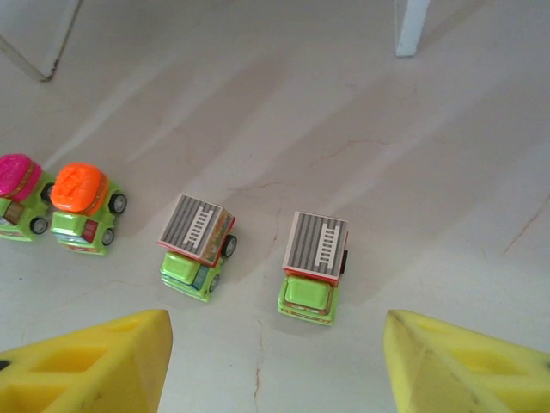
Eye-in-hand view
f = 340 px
Input: What is the vector from the point where the gripper's fingertips close together to the grey-striped roof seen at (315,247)? Camera axes: x right, y down, z forward. Unit: millimetres.
Output: (18, -15, 62)
Input: Give the 3D coordinates of the car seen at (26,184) relative to the camera origin, in millimetres, with the axis convention x right, y down, z forward.
Output: (-155, -14, 210)
